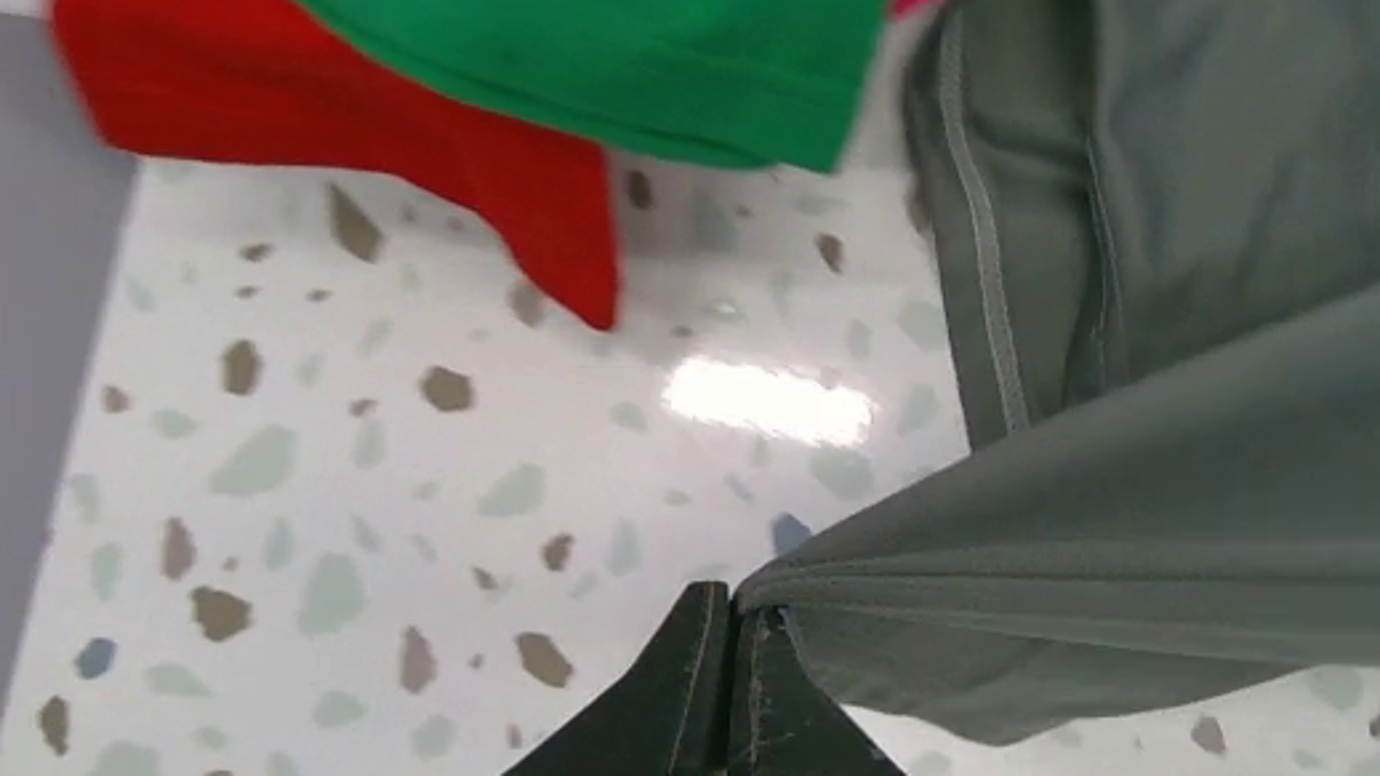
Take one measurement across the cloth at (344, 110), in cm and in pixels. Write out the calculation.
Real size: about 13.5 cm
Edges: (54, 0), (610, 211)
Size in pixels = sqrt((610 - 54)^2 + (211 - 0)^2) = 595 px
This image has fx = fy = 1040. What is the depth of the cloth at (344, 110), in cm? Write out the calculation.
Depth = focal length * real size / size in pixels = 1040 * 13.5 / 595 = 23.6 cm
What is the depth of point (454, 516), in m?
0.331
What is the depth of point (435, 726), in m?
0.325
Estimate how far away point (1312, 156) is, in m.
0.288
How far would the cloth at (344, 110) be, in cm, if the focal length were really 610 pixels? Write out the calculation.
Depth = focal length * real size / size in pixels = 610 * 13.5 / 595 = 13.8 cm
